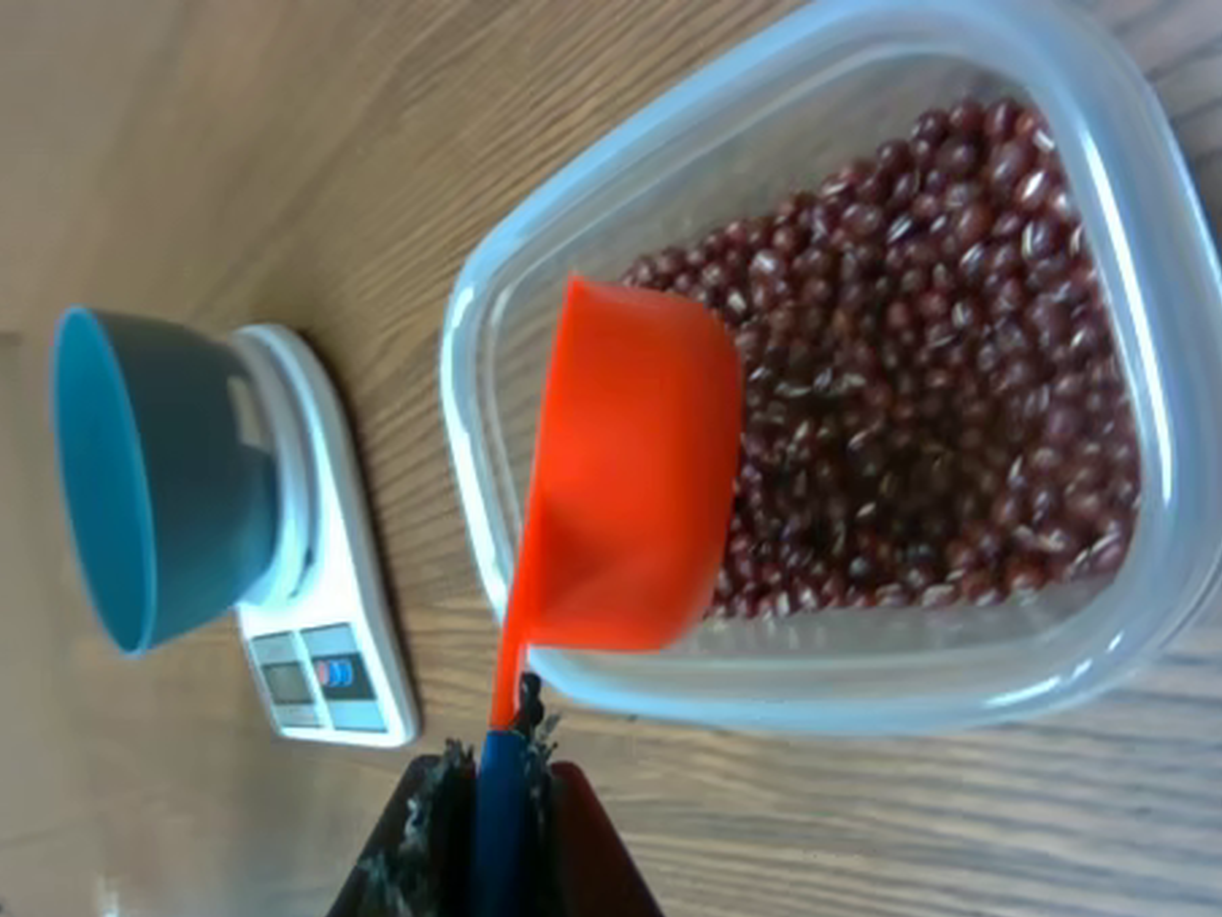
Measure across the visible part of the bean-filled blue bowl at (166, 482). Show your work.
True size: about 14.2 cm
Edges: (126, 314), (203, 623)
Size in the image = sqrt((203 - 126)^2 + (623 - 314)^2) = 318 px
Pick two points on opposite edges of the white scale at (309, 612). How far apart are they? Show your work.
True size: about 21.4 cm
Edges: (248, 329), (344, 742)
Size in the image = sqrt((344 - 248)^2 + (742 - 329)^2) = 424 px
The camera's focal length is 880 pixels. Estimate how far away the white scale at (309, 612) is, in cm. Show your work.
Distance = focal length * true size / size in the image = 880 * 21.4 / 424 = 44.4 cm
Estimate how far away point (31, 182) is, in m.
0.709
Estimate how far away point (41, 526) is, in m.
1.074
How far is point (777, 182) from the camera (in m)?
0.184
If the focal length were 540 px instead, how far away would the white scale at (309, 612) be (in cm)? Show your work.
Distance = focal length * true size / size in the image = 540 * 21.4 / 424 = 27.3 cm
